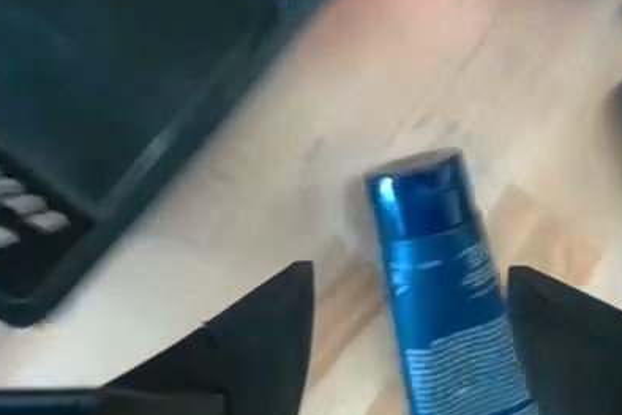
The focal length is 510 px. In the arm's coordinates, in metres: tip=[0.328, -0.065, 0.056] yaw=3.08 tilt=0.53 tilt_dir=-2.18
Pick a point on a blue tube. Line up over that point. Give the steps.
Blue tube: at (444, 321)
Spot straight below the gripper: (353, 273)
Gap right in the picture ≈ 0.020 m
Gap up in the picture ≈ -0.013 m
Picture right, in the arm's axes = (cos(yaw), sin(yaw)) = (cos(3.08), sin(3.08)) = (-0.998, 0.062)
Picture up, in the arm's axes = (-sin(yaw), cos(yaw)) = (-0.062, -0.998)
Move = gap right * picture right + gap up * picture up = 0.020 * (-0.998, 0.062) + (-0.013) * (-0.062, -0.998) = (-0.019, 0.014) m
Goal = tip + move = (0.328, -0.065) + (-0.019, 0.014) = (0.309, -0.051) m
Distance to move = sqrt((-0.019)^2 + 0.014^2) = 0.024 m
Lined up to begin with (within 0.02 m)? 0.024 >= 0.02, so no
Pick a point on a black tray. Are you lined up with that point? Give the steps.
Black tray: at (46, 95)
Spot straight below the gripper: (353, 273)
Gap right in the picture ≈ -0.085 m
Gap up in the picture ≈ 0.049 m
Picture right, in the arm's axes = (cos(yaw), sin(yaw)) = (cos(3.08), sin(3.08)) = (-0.998, 0.062)
Picture up, in the arm's axes = (-sin(yaw), cos(yaw)) = (-0.062, -0.998)
Move = gap right * picture right + gap up * picture up = -0.085 * (-0.998, 0.062) + 0.049 * (-0.062, -0.998) = (0.082, -0.054) m
Goal = tip + move = (0.328, -0.065) + (0.082, -0.054) = (0.410, -0.119) m
Distance to move = sqrt(0.082^2 + (-0.054)^2) = 0.098 m
Lined up (within 0.02 m)? 0.098 >= 0.02, so no
